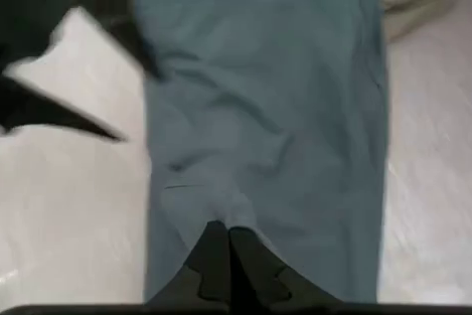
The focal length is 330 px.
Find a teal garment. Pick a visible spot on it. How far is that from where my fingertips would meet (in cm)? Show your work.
Where the fingertips would meet: pixel (223, 237), depth ≈ 10.9 cm
Teal garment: pixel (268, 109), depth ≈ 33.8 cm
Ahead = object depth - fingertip depth = 33.8 - 10.9 = 22.9 cm
Right of the fingertips ≈ 6.8 cm
Down from the fingertips ≈ -9.4 cm
Distance = √(ahead² + right² + down²) = √(22.9² + 6.8² + (-9.4)²) = 25.7 cm
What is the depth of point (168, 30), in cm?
35.1
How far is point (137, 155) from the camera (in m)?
0.376
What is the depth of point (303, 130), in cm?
33.3
